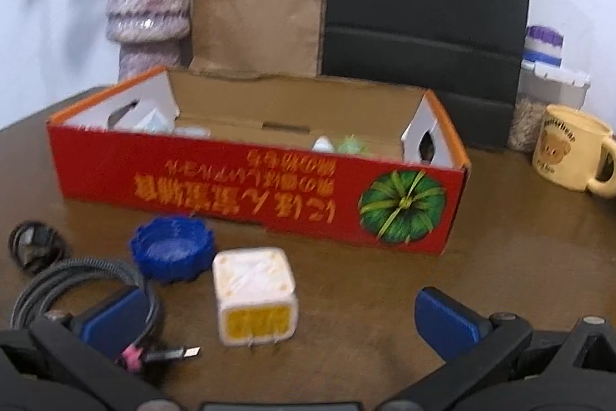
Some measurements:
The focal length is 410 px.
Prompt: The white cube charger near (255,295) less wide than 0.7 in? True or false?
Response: false

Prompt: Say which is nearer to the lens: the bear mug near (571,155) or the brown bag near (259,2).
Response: bear mug

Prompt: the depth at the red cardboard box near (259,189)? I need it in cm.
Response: 29.0

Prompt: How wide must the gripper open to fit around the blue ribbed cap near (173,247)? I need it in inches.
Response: 2.1

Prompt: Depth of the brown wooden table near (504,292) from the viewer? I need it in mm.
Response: 252

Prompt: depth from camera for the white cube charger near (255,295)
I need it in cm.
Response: 19.9

